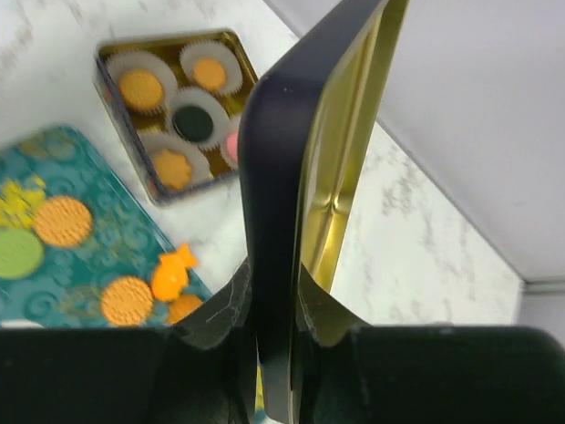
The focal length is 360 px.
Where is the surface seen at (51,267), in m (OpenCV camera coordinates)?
(-0.216, 0.052, 0.326)

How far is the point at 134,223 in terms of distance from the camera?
0.37 meters

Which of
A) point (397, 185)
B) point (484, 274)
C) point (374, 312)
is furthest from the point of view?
point (484, 274)

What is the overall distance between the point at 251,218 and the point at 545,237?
2.446 ft

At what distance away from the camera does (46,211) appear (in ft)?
1.07

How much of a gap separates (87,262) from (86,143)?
121 millimetres

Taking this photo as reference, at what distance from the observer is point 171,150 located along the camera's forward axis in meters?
0.40

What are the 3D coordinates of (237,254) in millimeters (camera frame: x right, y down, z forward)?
(-54, 52, 428)

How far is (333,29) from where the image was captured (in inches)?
4.12

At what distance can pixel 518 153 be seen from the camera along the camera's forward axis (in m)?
0.56

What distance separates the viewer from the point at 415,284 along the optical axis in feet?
1.87

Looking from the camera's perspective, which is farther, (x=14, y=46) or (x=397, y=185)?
(x=397, y=185)

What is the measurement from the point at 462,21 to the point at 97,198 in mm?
491

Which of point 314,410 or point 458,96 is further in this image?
point 458,96

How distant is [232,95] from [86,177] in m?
0.20

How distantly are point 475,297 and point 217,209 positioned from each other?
1.636ft

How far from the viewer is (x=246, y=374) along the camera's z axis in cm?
8.2

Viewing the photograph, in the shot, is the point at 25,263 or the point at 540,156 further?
the point at 540,156

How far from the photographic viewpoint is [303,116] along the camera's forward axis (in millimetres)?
73

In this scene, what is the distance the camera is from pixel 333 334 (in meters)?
0.07

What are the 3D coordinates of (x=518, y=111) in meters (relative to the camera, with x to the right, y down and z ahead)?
(0.337, -0.143, 0.508)

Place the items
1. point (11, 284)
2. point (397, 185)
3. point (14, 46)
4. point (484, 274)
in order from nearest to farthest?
1. point (11, 284)
2. point (14, 46)
3. point (397, 185)
4. point (484, 274)

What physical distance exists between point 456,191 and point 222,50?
487 millimetres
